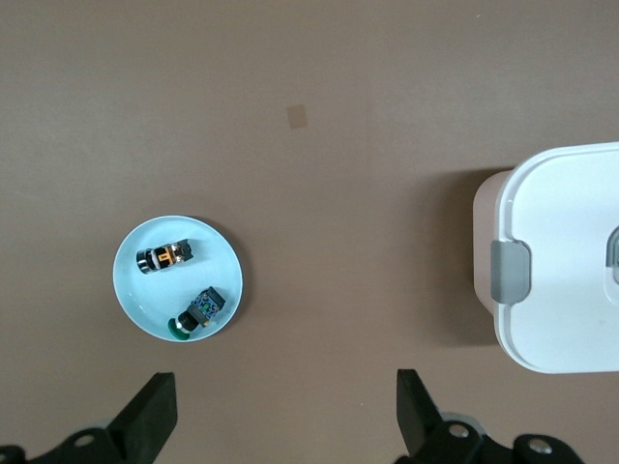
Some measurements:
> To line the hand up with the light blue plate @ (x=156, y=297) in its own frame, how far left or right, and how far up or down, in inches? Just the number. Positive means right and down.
[-8.6, 2.4]
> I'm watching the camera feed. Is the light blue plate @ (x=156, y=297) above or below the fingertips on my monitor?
above
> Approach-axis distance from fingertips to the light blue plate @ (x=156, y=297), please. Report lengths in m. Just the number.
0.377
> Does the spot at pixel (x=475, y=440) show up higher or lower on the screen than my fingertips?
lower
